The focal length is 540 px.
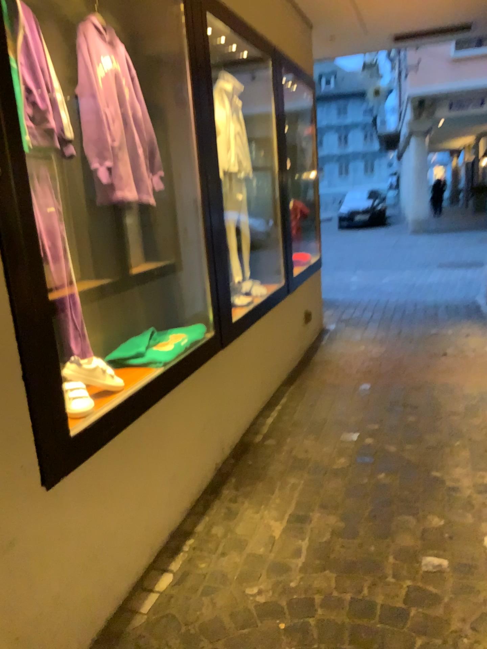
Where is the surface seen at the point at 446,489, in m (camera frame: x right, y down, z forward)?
(0.88, 0.74, 2.32)

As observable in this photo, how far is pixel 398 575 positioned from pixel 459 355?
8.28 feet

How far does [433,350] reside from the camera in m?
4.21

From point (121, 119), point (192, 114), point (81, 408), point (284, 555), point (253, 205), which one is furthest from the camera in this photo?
point (253, 205)

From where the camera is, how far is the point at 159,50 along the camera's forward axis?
2320mm

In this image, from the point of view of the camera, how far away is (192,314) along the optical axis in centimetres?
262

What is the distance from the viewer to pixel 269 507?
7.54ft

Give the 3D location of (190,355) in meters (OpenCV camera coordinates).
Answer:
(-0.23, 0.16, 2.35)

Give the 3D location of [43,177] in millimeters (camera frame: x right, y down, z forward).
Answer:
(-612, -430, 1654)

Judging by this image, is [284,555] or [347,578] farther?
[284,555]

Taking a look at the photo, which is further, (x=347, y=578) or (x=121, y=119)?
(x=121, y=119)

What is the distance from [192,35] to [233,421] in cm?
186

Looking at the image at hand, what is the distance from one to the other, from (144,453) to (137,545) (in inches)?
12.3

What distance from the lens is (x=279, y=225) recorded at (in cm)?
375

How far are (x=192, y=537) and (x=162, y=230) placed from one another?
133cm

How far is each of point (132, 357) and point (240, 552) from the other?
855mm

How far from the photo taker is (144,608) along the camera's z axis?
177 cm

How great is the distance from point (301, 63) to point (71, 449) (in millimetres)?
3864

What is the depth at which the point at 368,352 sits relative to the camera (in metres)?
4.39

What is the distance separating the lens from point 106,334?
217 cm

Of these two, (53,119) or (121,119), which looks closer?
(53,119)

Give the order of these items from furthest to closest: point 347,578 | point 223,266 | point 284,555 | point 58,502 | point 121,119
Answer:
point 223,266
point 121,119
point 284,555
point 347,578
point 58,502

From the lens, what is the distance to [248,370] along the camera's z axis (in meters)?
3.11
